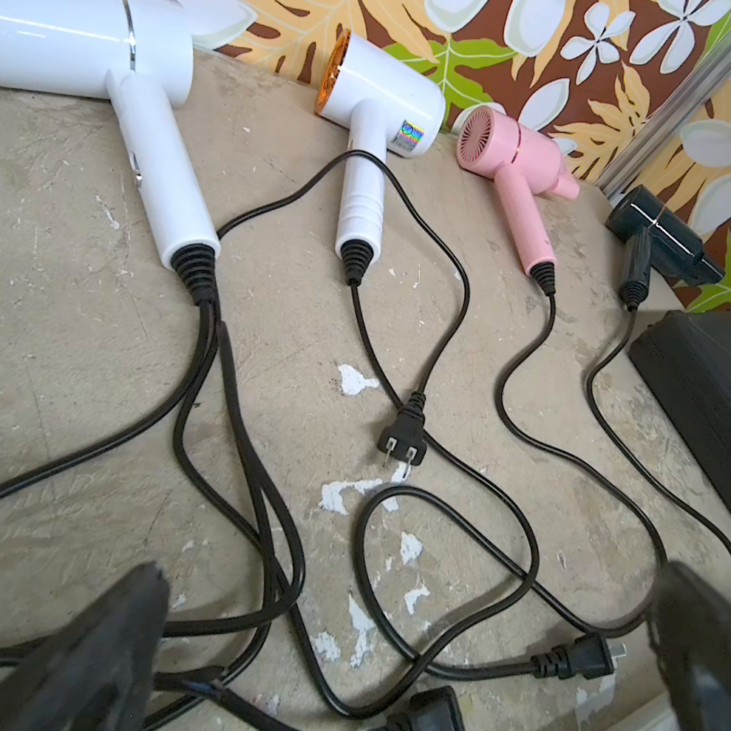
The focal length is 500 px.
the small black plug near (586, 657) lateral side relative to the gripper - Right
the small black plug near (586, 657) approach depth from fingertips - 4 in
